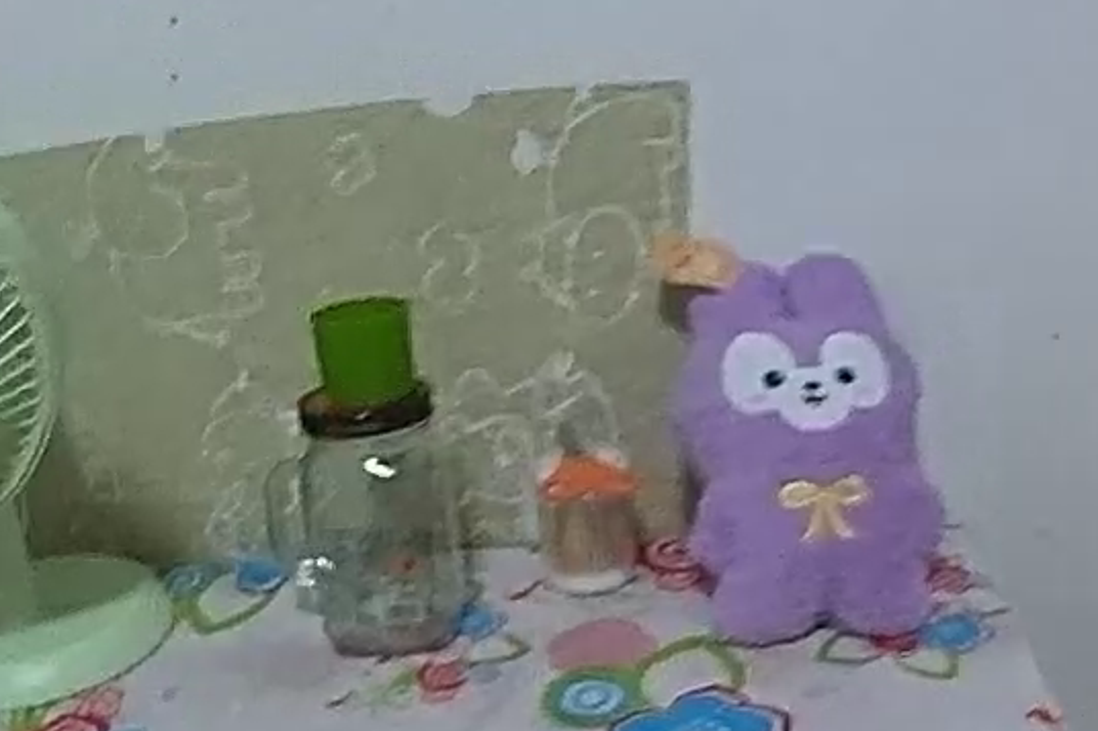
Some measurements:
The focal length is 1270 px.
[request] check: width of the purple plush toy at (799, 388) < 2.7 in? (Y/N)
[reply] N
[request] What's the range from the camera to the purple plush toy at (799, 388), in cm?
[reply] Approx. 67.1 cm
